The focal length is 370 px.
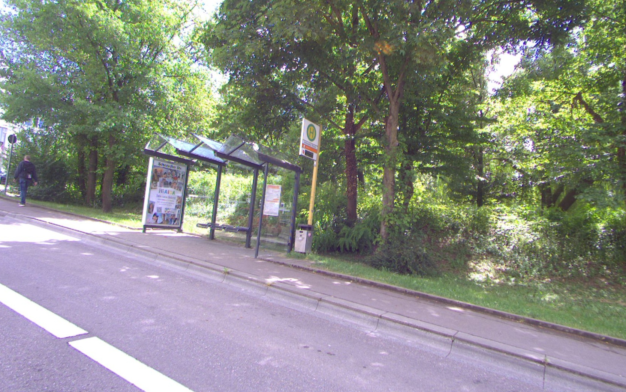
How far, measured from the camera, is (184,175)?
12.4m

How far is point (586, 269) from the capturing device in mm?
9829

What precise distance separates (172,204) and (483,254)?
32.8 feet

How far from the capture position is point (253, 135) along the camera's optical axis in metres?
37.4

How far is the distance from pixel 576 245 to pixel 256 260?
9.67 metres

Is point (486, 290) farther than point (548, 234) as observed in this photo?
No

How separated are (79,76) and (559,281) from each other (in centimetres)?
1959

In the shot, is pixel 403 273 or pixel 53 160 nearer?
pixel 403 273

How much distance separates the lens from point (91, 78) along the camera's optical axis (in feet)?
47.4

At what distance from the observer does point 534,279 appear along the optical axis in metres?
9.75

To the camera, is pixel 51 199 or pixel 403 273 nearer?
pixel 403 273

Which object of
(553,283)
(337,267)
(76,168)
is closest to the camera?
(337,267)

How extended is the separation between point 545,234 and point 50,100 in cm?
1769

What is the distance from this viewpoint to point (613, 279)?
9286 mm

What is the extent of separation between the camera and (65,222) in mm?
11156

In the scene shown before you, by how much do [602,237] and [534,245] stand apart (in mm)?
2264

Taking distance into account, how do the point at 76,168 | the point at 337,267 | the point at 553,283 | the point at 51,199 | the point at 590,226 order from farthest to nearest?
the point at 76,168, the point at 51,199, the point at 590,226, the point at 553,283, the point at 337,267

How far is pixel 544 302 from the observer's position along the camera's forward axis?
7.76m

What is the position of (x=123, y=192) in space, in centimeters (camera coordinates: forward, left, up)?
(2219, 1109, 18)

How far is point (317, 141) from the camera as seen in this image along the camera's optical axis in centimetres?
994

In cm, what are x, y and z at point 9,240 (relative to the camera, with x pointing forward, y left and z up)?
(798, 636, -90)

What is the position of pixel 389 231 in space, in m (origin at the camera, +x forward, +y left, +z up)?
(9.67, -2.02, -0.91)

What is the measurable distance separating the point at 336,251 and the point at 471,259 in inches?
167
